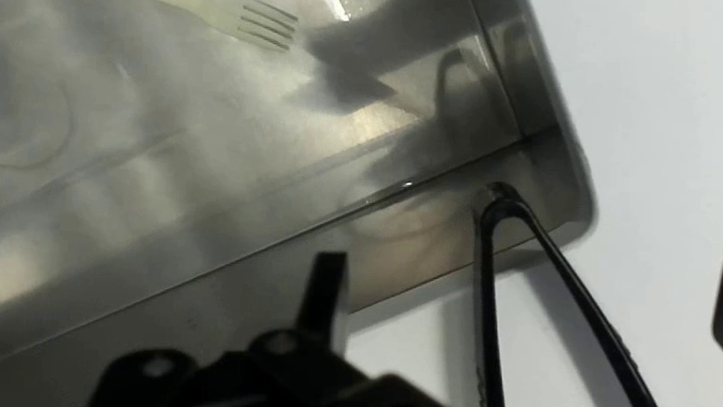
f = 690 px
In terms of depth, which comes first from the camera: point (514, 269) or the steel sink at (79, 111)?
point (514, 269)
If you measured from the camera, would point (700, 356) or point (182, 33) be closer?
point (700, 356)
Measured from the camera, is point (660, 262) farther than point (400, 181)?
no
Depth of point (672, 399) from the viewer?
302 mm
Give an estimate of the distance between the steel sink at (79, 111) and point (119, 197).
59 mm
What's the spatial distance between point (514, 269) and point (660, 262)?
61 mm
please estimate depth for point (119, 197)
459 mm
